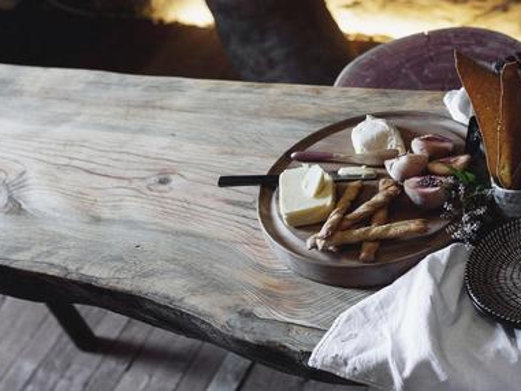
Q1. The round wood platter: how wide? I need it in m. Tell me briefly.
A1. 0.29 m or so.

